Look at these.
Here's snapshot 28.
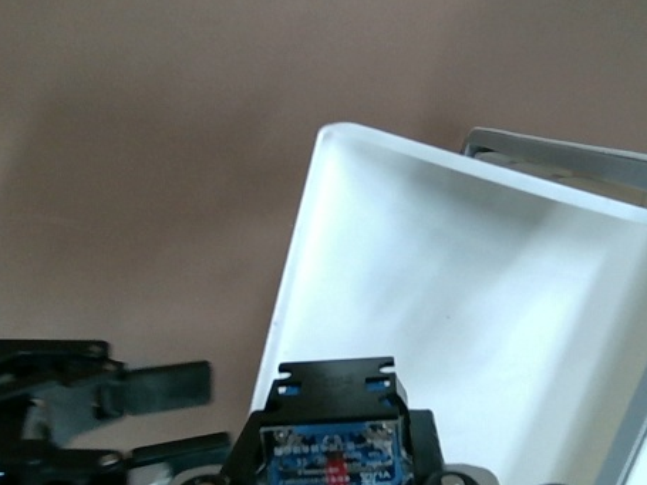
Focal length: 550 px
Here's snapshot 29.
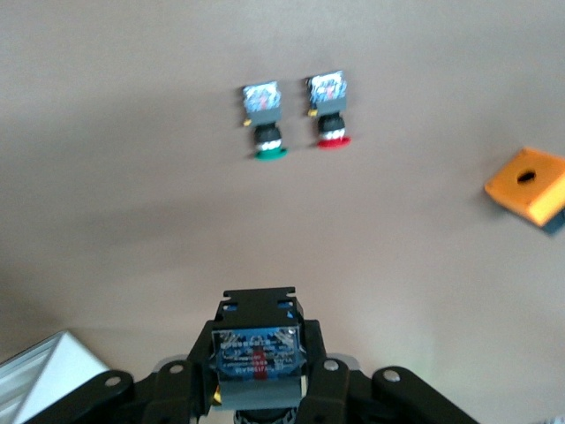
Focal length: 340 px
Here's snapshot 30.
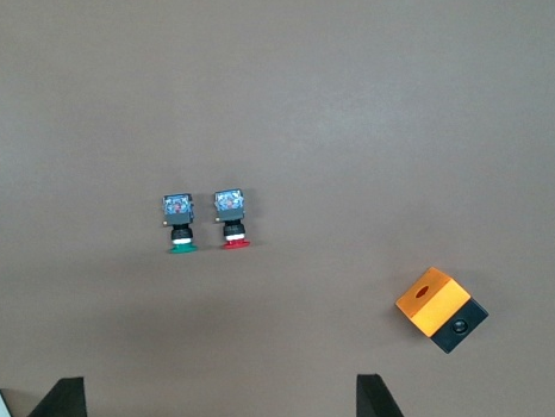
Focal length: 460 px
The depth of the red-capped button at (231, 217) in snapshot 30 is 0.608 m.
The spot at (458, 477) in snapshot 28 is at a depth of 0.115 m.
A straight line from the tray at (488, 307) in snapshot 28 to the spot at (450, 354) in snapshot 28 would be 0.027 m long.
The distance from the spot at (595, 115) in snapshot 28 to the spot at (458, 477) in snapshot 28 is 0.395 m.
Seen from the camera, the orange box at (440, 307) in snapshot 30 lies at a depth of 0.568 m.
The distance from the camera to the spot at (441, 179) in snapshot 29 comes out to 0.448 m.
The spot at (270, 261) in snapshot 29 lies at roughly 0.457 m from the camera.
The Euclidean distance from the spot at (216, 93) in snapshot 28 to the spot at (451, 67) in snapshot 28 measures 0.177 m.
